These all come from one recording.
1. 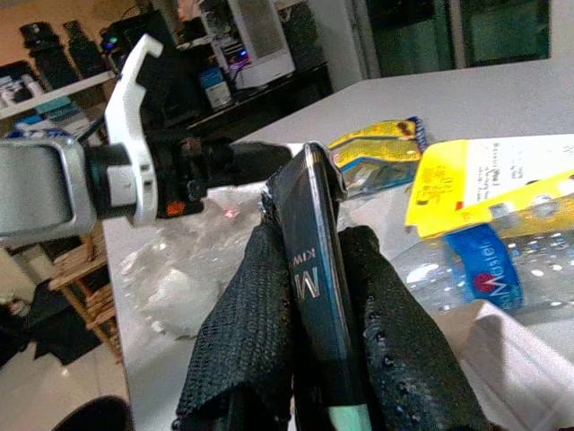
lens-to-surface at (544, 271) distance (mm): 177
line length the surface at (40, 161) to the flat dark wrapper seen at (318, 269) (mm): 191
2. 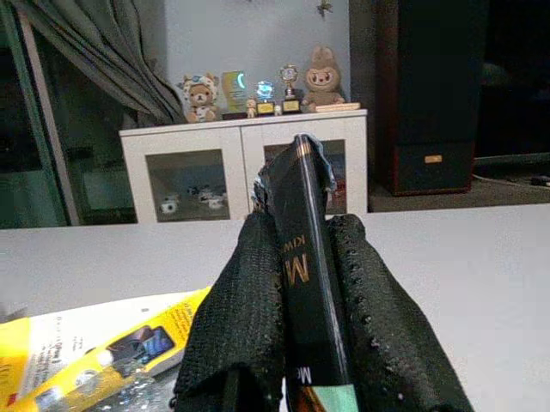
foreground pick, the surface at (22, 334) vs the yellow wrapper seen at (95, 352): yellow wrapper seen at (95, 352)
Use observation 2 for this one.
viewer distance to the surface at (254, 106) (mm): 1269
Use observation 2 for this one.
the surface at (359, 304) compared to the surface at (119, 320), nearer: surface at (359, 304)
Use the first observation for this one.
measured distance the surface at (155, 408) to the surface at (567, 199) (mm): 277
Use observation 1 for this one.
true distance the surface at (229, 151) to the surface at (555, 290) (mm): 200
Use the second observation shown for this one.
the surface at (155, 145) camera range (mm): 1056
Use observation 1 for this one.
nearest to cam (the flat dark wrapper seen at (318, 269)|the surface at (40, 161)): flat dark wrapper seen at (318, 269)
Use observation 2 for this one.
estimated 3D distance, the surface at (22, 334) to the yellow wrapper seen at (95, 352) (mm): 94
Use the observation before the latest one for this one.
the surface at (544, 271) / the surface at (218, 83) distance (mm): 1331
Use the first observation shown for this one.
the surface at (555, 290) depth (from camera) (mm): 177
